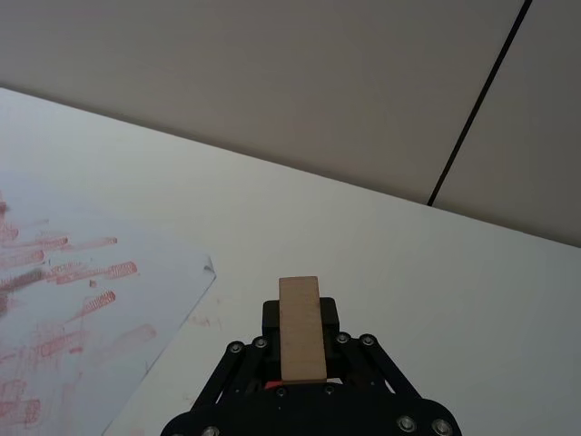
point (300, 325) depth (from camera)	144 mm.
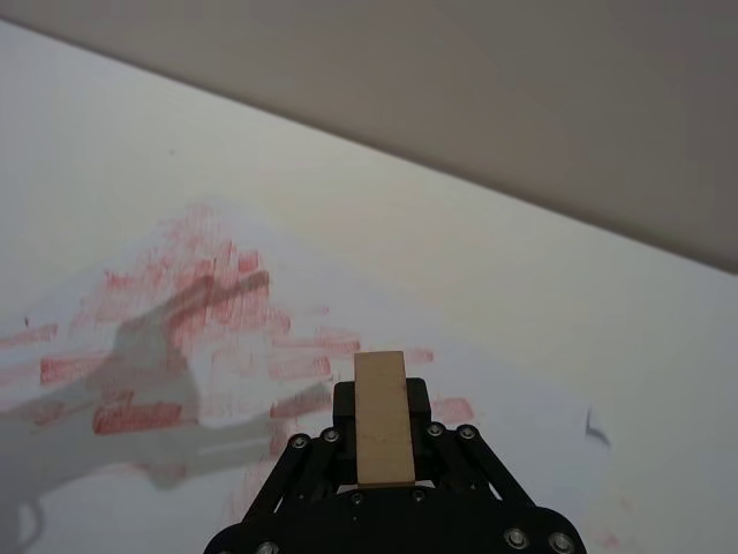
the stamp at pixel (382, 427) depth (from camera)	141 mm.
